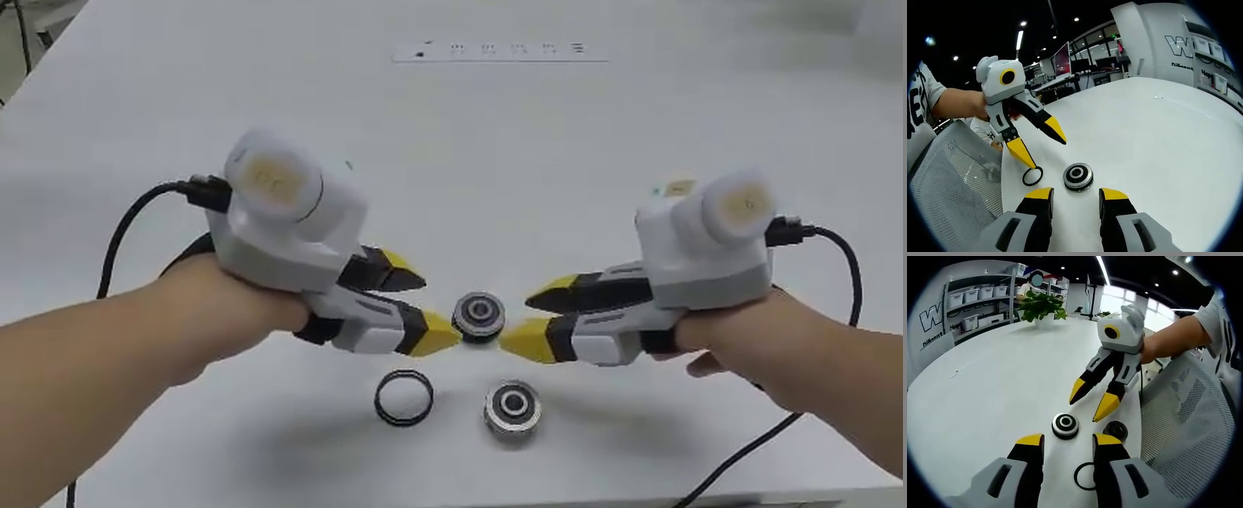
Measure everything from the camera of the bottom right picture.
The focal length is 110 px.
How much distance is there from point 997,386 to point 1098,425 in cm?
24.6

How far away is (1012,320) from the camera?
1924mm

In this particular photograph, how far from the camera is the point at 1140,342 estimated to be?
5.88 inches

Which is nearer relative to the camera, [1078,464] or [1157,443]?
[1078,464]

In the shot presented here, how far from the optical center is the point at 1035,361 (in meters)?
0.338

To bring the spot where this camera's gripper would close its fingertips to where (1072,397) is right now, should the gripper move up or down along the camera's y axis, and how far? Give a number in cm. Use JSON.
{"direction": "up", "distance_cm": 3.6}

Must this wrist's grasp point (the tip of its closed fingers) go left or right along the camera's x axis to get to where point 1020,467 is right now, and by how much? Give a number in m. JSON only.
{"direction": "left", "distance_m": 0.037}

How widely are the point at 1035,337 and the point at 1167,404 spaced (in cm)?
63.0

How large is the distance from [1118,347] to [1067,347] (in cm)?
31.2

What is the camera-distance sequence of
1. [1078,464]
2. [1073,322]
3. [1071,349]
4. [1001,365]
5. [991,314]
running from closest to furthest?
[1078,464]
[1001,365]
[1071,349]
[1073,322]
[991,314]

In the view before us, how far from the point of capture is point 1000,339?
51.2 centimetres

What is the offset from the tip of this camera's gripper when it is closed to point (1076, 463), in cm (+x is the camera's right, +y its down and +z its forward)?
(0.1, 5.4, 1.5)

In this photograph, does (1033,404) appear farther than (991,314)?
No

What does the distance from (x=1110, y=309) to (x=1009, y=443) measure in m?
5.695

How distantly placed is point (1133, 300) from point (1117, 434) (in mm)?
5828

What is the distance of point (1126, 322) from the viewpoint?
129 millimetres

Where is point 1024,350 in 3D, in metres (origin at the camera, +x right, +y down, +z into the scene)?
(-0.192, -0.136, 0.402)

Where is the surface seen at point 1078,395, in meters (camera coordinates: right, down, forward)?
(0.009, 0.020, 0.194)

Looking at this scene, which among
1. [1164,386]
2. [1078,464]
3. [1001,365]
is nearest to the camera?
[1078,464]

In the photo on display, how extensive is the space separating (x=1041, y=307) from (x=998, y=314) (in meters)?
2.085

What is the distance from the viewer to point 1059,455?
0.137 meters

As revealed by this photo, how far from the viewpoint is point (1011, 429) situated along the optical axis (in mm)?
156

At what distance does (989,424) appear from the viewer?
0.494 feet

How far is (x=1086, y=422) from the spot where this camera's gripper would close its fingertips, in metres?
0.077

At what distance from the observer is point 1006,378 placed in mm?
254

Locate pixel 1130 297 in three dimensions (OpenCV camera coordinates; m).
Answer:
(2.676, -3.996, 3.440)
